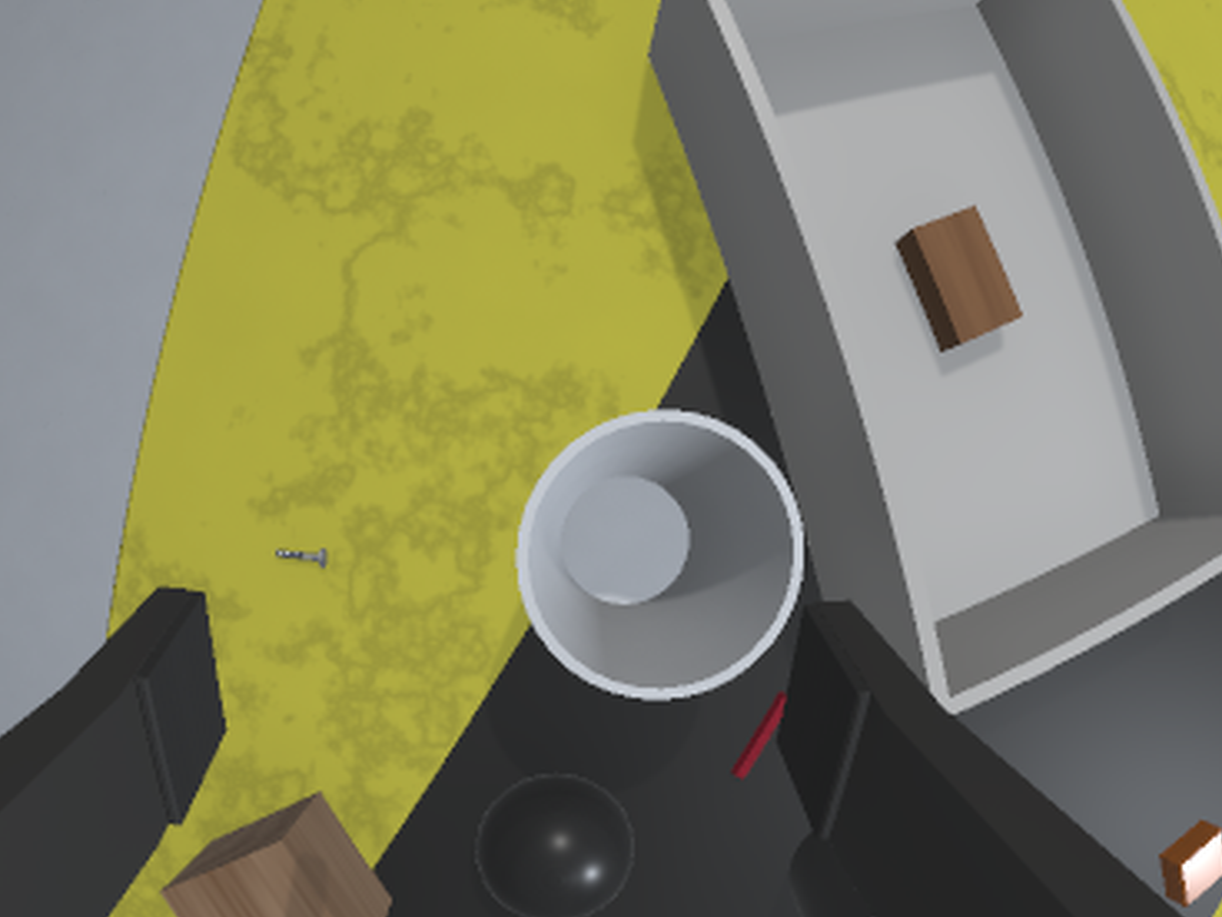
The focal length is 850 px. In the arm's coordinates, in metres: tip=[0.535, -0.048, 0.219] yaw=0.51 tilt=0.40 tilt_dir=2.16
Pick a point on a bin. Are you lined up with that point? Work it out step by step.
Bin: at (1087, 217)
Going straight down, the gripper lands at: (524, 564)
Error right in the image ≈ 0.254 m
Error up in the image ≈ 0.142 m
Image right, in the arm's axes = (cos(yaw), sin(yaw)) = (cos(0.51), sin(0.51)) = (0.873, 0.488)
Image up, in the arm's axes = (-sin(yaw), cos(yaw)) = (-0.488, 0.873)
Move = error right × image right + error up × image up = 0.254 × (0.873, 0.488) + 0.142 × (-0.488, 0.873) = (0.152, 0.248) m
Target = tip + move = (0.535, -0.048) + (0.152, 0.248) = (0.687, 0.200) m
Distance to move = √(0.152² + 0.248²) = 0.291 m
Lined up (within 0.02 m)? 0.291 ≥ 0.02, so no
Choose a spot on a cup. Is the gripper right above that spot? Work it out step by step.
Cup: at (659, 553)
Going straight down, the gripper lands at: (524, 564)
Error right in the image ≈ 0.051 m
Error up in the image ≈ 0.005 m
Image right, in the arm's axes = (cos(yaw), sin(yaw)) = (cos(0.51), sin(0.51)) = (0.873, 0.488)
Image up, in the arm's axes = (-sin(yaw), cos(yaw)) = (-0.488, 0.873)
Move = error right × image right + error up × image up = 0.051 × (0.873, 0.488) + 0.005 × (-0.488, 0.873) = (0.042, 0.029) m
Target = tip + move = (0.535, -0.048) + (0.042, 0.029) = (0.577, -0.019) m
Distance to move = √(0.042² + 0.029²) = 0.051 m
Lined up (within 0.02 m)? 0.051 ≥ 0.02, so no
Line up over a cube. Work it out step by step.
Cube: at (280, 902)
Going straight down, the gripper lands at: (524, 564)
Error right in the image ≈ -0.080 m
Error up in the image ≈ -0.121 m
Image right, in the arm's axes = (cos(yaw), sin(yaw)) = (cos(0.51), sin(0.51)) = (0.873, 0.488)
Image up, in the arm's axes = (-sin(yaw), cos(yaw)) = (-0.488, 0.873)
Move = error right × image right + error up × image up = -0.080 × (0.873, 0.488) + (-0.121) × (-0.488, 0.873) = (-0.011, -0.145) m
Target = tip + move = (0.535, -0.048) + (-0.011, -0.145) = (0.524, -0.193) m
Distance to move = √((-0.011)² + (-0.145)²) = 0.145 m
Already lined up (within 0.02 m)? 0.145 ≥ 0.02, so no
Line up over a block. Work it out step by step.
Block: at (958, 277)
Going straight down, the gripper lands at: (524, 564)
Error right in the image ≈ 0.173 m
Error up in the image ≈ 0.109 m
Image right, in the arm's axes = (cos(yaw), sin(yaw)) = (cos(0.51), sin(0.51)) = (0.873, 0.488)
Image up, in the arm's axes = (-sin(yaw), cos(yaw)) = (-0.488, 0.873)
Move = error right × image right + error up × image up = 0.173 × (0.873, 0.488) + 0.109 × (-0.488, 0.873) = (0.098, 0.180) m
Target = tip + move = (0.535, -0.048) + (0.098, 0.180) = (0.633, 0.132) m
Distance to move = √(0.098² + 0.180²) = 0.205 m
Already lined up (within 0.02 m)? 0.205 ≥ 0.02, so no
